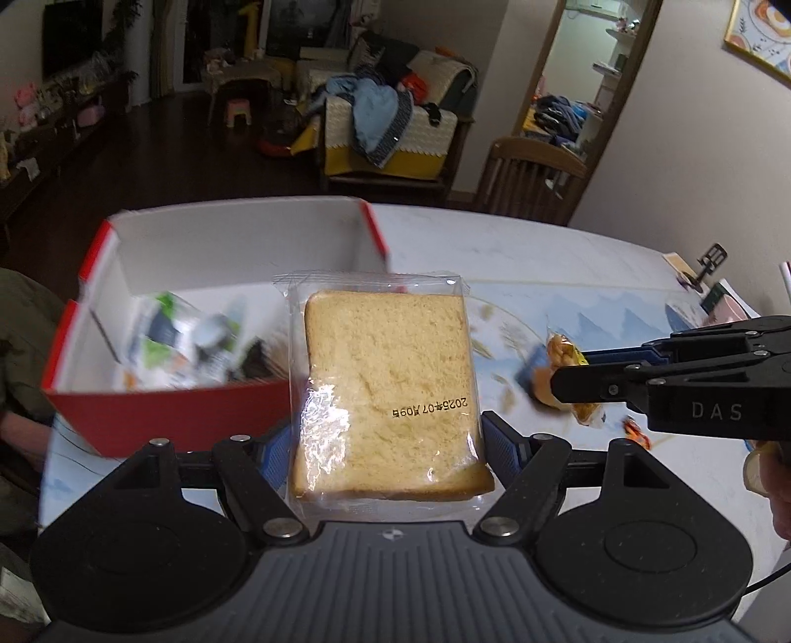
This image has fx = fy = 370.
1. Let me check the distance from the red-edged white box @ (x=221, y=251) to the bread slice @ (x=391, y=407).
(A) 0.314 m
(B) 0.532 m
A
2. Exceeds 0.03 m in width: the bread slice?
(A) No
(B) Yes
B
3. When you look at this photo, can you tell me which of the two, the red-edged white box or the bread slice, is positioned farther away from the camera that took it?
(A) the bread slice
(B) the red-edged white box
B
